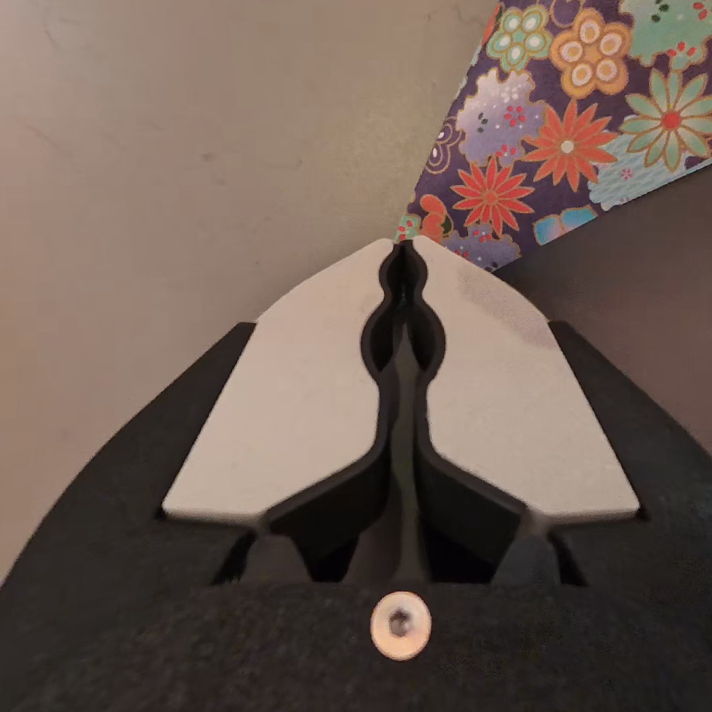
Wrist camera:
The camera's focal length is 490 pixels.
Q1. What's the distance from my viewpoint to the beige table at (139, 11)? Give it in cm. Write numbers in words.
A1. Fifteen centimetres.

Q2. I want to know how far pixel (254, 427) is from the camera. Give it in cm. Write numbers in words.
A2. Eight centimetres.

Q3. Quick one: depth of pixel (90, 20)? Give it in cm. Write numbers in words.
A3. Fifteen centimetres.

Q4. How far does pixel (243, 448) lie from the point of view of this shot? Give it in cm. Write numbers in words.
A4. Eight centimetres.

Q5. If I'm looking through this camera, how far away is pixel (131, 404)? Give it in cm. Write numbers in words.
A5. Fifteen centimetres.

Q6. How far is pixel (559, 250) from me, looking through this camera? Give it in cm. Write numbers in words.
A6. Fourteen centimetres.

